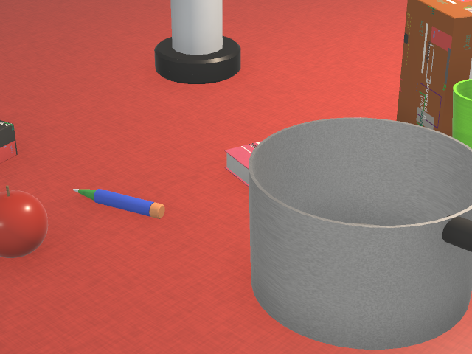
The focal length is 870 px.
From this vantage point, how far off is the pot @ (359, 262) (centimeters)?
approx. 65.4 cm
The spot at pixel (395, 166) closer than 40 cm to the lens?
no
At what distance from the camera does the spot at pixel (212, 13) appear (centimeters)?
approx. 118.4 cm
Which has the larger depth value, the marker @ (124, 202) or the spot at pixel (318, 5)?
the spot at pixel (318, 5)
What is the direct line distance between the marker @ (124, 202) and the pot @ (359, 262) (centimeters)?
approx. 30.9 cm
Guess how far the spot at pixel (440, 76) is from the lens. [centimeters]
approx. 97.0 cm
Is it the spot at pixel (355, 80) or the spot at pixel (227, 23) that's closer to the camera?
the spot at pixel (355, 80)
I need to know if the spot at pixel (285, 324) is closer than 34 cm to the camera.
no
